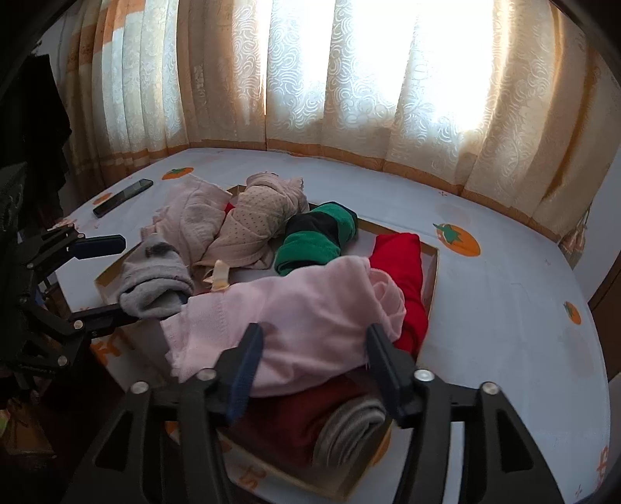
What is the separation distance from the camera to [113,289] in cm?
18.9

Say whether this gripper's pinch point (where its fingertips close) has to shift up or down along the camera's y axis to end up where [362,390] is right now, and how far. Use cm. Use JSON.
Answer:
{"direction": "down", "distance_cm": 2.6}

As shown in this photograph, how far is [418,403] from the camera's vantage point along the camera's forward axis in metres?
0.06

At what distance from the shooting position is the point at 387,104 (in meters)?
0.35

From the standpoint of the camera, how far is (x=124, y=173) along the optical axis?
80.0cm

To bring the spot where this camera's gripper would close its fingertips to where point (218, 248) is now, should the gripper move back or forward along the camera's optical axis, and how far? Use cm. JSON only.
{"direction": "forward", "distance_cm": 8.1}

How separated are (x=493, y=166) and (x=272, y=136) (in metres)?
0.50

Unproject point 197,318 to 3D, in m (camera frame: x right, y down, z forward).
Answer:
(-0.060, 0.026, 0.113)

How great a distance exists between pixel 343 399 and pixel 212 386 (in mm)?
66

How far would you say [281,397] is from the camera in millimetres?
103

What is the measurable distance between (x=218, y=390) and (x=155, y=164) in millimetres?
702

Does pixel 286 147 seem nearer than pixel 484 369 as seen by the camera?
No

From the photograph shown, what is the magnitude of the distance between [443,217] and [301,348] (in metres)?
0.35

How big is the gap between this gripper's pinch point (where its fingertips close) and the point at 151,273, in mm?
119

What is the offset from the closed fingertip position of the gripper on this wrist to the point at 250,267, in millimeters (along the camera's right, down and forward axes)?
(-62, -37, 101)

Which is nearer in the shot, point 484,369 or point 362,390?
point 362,390

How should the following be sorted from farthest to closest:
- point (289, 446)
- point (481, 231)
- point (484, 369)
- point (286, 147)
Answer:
point (286, 147) → point (481, 231) → point (484, 369) → point (289, 446)

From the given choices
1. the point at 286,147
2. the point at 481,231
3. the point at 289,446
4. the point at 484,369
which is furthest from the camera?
the point at 286,147

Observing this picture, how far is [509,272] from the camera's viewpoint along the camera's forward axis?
246mm

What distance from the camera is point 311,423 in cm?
9.7

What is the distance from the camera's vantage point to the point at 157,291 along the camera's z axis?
0.447 feet

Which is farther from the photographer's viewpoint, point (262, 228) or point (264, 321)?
point (262, 228)

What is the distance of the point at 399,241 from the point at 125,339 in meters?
0.27

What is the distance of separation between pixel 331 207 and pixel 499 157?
35.7 centimetres

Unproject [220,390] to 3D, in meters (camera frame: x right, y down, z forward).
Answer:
(-0.031, 0.041, 0.069)

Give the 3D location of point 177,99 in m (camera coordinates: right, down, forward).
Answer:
(-0.421, -0.527, 0.520)

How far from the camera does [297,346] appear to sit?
106 mm
